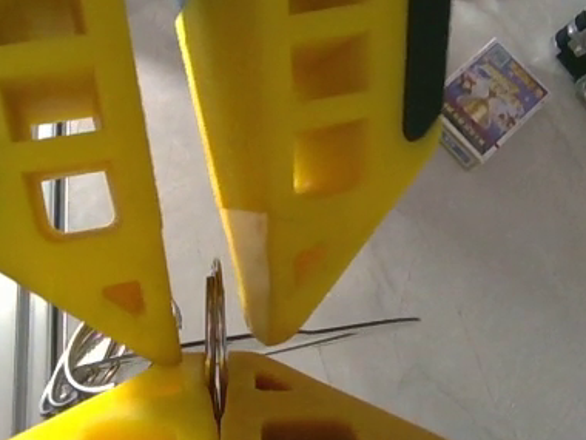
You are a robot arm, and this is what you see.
Q: In this picture, how far from the camera is the spot at (276, 60)?
A: 72 millimetres.
Q: How far into the scene is the spot at (286, 352), counting from the camera?
A: Estimated at 386 millimetres.
Q: distance from the spot at (284, 354) to the spot at (372, 121)?
A: About 321 millimetres.
